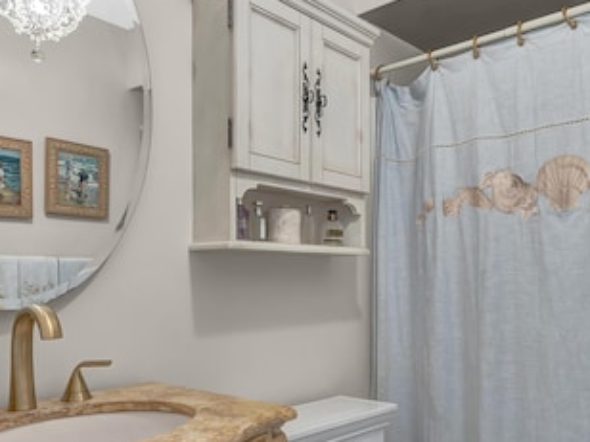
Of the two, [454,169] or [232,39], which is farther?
[454,169]

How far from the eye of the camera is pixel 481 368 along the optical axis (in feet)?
5.73

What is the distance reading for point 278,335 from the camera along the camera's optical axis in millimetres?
1700

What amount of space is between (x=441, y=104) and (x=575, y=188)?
0.56m

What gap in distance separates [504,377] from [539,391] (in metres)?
0.11

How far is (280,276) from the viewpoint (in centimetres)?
173

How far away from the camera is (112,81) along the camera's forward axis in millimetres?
1363

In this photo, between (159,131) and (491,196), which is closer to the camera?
(159,131)

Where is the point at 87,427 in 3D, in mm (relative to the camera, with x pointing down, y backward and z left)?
(408, -1084, 403)

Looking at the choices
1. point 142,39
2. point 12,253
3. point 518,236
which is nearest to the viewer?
point 12,253

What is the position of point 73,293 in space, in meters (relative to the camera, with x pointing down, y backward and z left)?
(0.17, -1.26, 0.48)

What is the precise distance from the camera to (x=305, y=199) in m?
1.84

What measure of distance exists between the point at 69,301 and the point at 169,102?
56 centimetres

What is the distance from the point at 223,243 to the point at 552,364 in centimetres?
106

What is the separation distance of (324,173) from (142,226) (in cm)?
55

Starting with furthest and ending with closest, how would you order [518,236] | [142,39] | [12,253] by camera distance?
[518,236]
[142,39]
[12,253]

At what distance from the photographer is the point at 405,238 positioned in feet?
6.74

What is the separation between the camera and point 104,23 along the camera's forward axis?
1358 mm

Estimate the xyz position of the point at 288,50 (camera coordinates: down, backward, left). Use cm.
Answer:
(-45, -159, 1)

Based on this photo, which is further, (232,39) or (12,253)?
(232,39)

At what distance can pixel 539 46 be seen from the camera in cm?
175

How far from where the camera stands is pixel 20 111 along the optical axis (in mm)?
1224

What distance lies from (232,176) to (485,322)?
951 millimetres
